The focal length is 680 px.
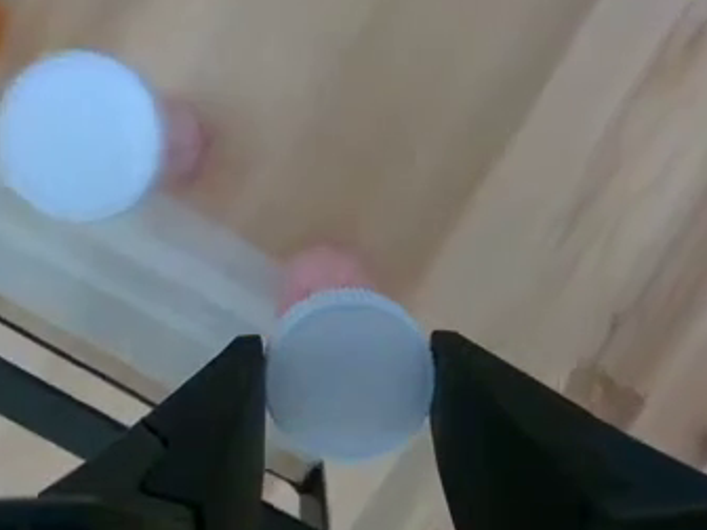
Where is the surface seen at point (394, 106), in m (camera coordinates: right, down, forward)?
(0.009, -0.038, 0.163)

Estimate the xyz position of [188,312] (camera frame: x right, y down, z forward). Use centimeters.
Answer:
(-4.2, 1.2, 16.8)

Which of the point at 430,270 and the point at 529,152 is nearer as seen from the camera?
the point at 430,270

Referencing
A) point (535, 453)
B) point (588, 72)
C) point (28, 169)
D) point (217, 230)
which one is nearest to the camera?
point (535, 453)

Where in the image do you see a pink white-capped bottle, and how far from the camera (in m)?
[83,131], 0.100 m

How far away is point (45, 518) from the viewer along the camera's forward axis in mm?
34

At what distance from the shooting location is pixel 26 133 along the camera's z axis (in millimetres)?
99

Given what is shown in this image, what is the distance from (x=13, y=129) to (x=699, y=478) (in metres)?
0.098

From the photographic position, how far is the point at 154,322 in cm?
16.8

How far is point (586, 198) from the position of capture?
0.323 m

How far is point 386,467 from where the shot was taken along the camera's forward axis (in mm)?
339

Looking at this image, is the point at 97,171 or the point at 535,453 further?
the point at 97,171

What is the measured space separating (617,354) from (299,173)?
9.05 inches

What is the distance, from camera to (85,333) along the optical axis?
16.7cm

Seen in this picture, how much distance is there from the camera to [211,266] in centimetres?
16.6

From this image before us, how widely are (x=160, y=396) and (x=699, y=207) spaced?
0.871 feet

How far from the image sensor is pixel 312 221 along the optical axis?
0.166m
